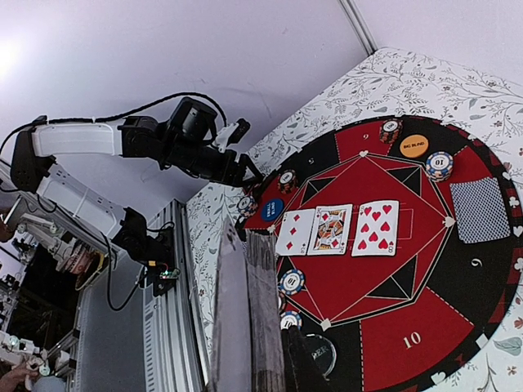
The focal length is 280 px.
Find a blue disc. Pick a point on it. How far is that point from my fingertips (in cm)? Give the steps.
Where the fingertips would meet: pixel (266, 336), depth ≈ 9.3 cm
Blue disc: pixel (273, 208), depth ≈ 51.0 cm
Ahead = object depth - fingertip depth = 51.0 - 9.3 = 41.7 cm
Right of the fingertips ≈ 1.8 cm
Down from the fingertips ≈ -2.6 cm
Straight-line distance = √(ahead² + right² + down²) = √(41.7² + 1.8² + (-2.6)²) = 41.8 cm
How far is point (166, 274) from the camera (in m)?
0.566
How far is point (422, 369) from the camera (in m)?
0.216
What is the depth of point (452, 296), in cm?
24.4
